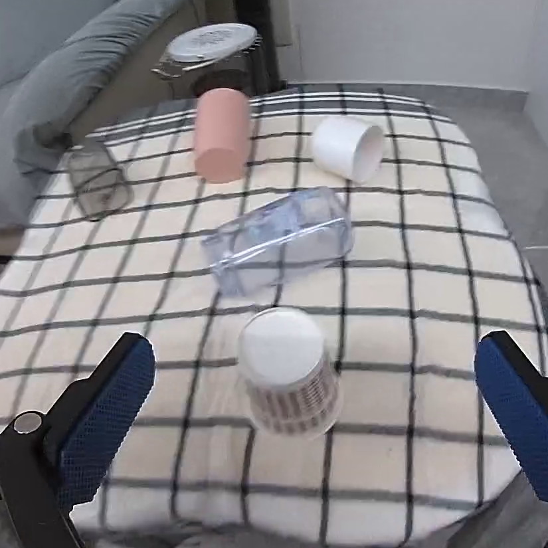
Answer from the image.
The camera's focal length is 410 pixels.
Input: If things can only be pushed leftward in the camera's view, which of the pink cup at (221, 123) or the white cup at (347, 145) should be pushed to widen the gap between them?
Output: the pink cup
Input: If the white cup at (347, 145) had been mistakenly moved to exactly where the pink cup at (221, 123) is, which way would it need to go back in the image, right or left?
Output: right
